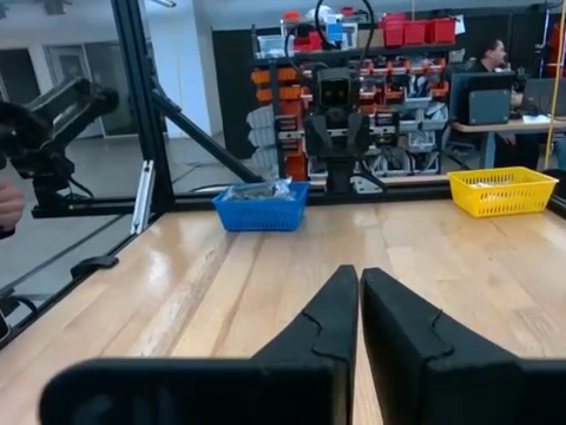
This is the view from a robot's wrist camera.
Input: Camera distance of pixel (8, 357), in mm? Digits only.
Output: 407
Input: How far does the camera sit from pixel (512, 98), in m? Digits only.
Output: 2.130
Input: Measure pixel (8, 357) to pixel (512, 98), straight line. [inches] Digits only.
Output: 98.6
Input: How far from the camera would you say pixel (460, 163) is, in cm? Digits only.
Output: 228.5
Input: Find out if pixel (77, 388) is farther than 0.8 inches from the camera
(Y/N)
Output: Y
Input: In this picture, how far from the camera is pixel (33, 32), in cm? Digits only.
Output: 388.9
